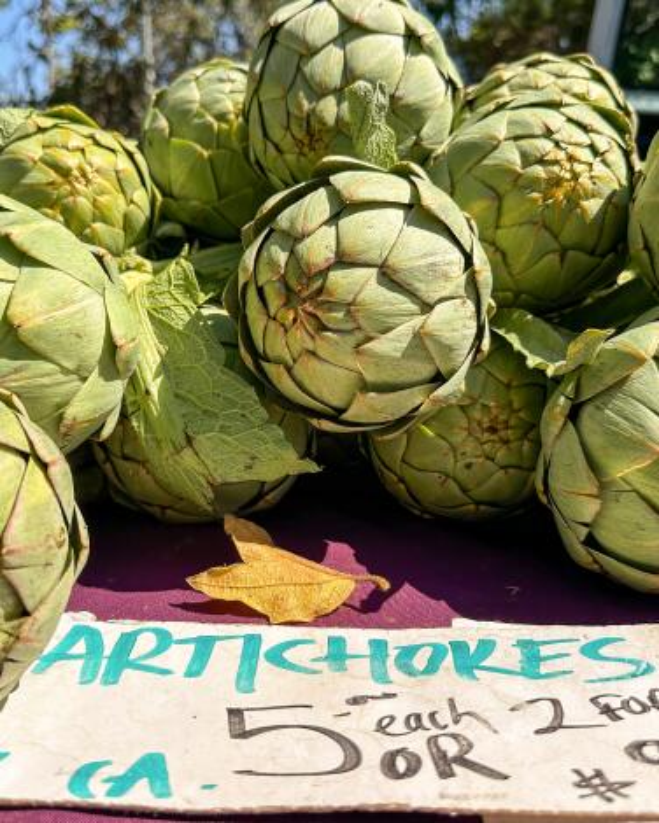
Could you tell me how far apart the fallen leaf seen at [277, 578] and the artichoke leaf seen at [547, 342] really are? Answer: 154 mm
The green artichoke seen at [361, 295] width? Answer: 102 mm
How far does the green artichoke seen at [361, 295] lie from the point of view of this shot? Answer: 557 mm
